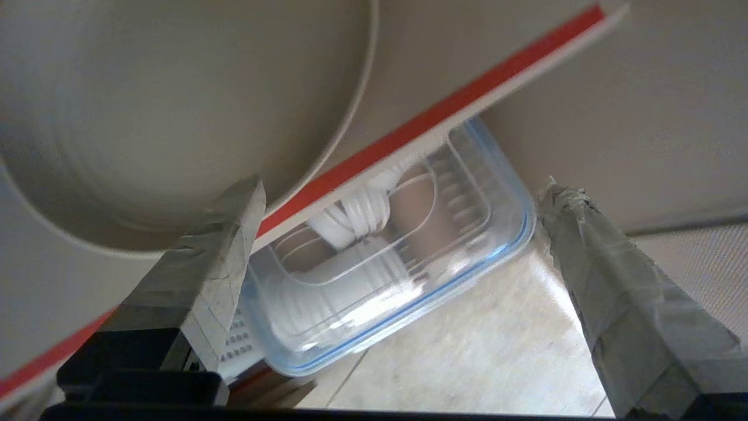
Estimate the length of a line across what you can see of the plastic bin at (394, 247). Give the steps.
Real span: about 31.0 cm
Edge pixels: (250, 333), (516, 176)
Span in the image = sqrt((516 - 250)^2 + (333 - 176)^2) = 309 px
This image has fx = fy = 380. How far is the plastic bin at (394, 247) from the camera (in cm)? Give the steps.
Depth = focal length * real span / span in the image = 380 * 31.0 / 309 = 38.1 cm
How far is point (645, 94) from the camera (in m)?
0.176
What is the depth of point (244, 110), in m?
0.201
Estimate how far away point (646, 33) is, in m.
0.156
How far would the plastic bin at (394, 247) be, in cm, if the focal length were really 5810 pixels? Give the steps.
Depth = focal length * real span / span in the image = 5810 * 31.0 / 309 = 582.9 cm
